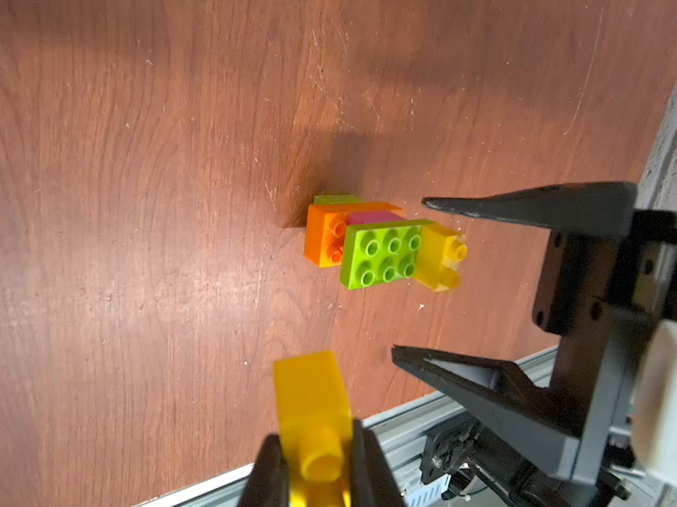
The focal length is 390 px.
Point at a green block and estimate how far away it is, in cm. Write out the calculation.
Location: (381, 246)
Opposite edges: (383, 223), (388, 282)
Size in pixels = √((388 − 383)² + (282 − 223)²) = 59 px
True size ≈ 3.6 cm
Depth = focal length × true size ÷ size in pixels = 390 × 3.6 ÷ 59 = 23.8 cm
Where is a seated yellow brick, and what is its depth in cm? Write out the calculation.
Location: (443, 249)
Opposite edges: (435, 291), (446, 227)
Size in pixels = √((446 − 435)² + (291 − 227)²) = 65 px
True size ≈ 3.6 cm
Depth = focal length × true size ÷ size in pixels = 390 × 3.6 ÷ 65 = 21.6 cm
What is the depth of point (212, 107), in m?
0.215
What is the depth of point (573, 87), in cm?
39.5
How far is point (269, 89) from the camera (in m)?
0.228
